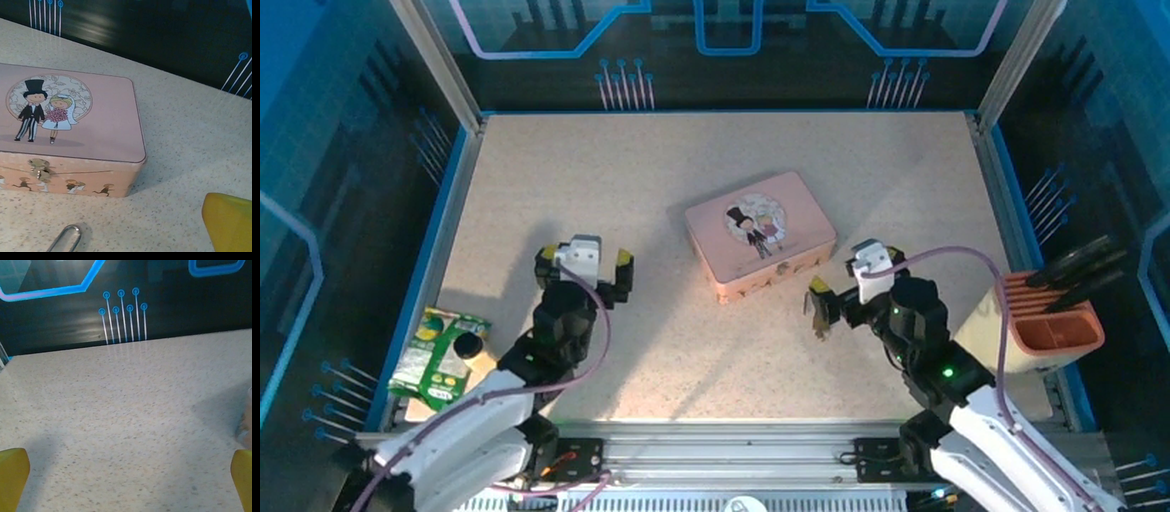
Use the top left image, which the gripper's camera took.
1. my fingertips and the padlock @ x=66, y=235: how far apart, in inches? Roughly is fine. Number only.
7
